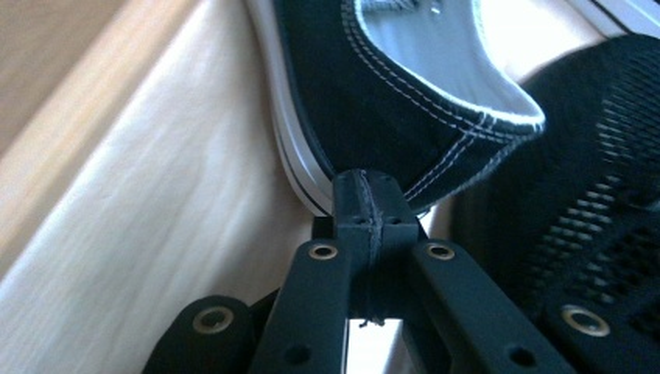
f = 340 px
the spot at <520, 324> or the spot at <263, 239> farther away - The spot at <263, 239>.
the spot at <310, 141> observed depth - 11.2 cm.
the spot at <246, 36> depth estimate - 16.6 cm.
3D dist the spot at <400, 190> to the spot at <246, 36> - 12.2 cm.
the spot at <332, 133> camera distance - 10.6 cm.
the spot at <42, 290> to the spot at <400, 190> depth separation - 3.2 cm.
